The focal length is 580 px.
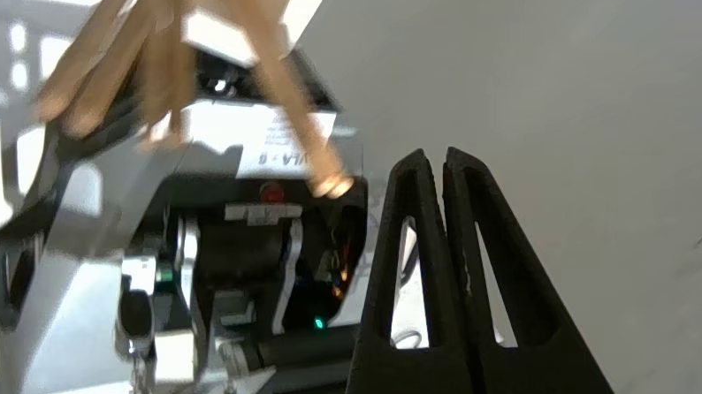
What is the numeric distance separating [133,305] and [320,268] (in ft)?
1.41

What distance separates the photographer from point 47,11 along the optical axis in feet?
2.37

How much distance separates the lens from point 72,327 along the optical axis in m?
0.72

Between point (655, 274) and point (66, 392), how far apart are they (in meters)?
0.81

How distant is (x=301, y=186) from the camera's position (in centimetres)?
71.8

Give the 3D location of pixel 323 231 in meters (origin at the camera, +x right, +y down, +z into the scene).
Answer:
(-0.041, 0.051, 0.852)

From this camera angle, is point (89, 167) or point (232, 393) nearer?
point (232, 393)

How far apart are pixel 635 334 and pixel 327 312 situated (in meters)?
0.77

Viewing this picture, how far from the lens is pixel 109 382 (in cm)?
80.2

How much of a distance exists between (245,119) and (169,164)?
9.5cm

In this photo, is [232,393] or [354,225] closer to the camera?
[232,393]

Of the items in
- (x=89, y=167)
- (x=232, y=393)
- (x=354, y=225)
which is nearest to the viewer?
(x=232, y=393)

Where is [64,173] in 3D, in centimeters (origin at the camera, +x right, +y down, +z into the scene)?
(-30.1, -2.5, 62.5)

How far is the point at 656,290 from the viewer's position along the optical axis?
0.508 feet

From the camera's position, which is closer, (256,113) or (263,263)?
(256,113)

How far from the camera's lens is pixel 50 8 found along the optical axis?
72.2 centimetres

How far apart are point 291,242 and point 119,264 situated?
9.06 inches

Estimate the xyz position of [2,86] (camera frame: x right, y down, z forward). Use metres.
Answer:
(-0.444, -0.142, 0.761)

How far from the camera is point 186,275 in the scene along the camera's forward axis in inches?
31.13

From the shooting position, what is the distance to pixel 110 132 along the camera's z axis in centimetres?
61.7

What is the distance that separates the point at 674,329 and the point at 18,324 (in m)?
0.76

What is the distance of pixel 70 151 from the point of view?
634 mm

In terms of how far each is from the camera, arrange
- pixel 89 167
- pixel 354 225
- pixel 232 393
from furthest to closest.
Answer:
pixel 354 225
pixel 89 167
pixel 232 393
